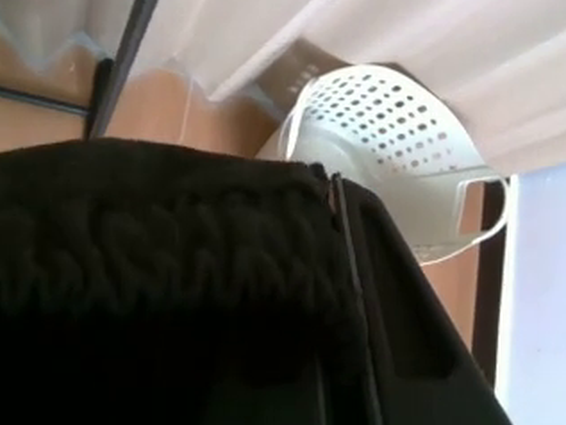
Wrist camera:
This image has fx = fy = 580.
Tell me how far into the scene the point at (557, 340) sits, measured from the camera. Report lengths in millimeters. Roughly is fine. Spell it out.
One thousand two hundred twenty-six millimetres
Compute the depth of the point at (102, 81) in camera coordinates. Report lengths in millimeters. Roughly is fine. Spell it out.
One thousand one hundred forty-three millimetres
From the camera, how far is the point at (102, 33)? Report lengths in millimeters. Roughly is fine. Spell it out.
One thousand sixty-three millimetres
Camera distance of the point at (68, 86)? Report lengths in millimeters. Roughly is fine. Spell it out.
One thousand one hundred forty-seven millimetres
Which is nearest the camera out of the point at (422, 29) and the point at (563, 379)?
The point at (422, 29)
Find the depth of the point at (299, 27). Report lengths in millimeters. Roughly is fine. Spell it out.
Nine hundred five millimetres
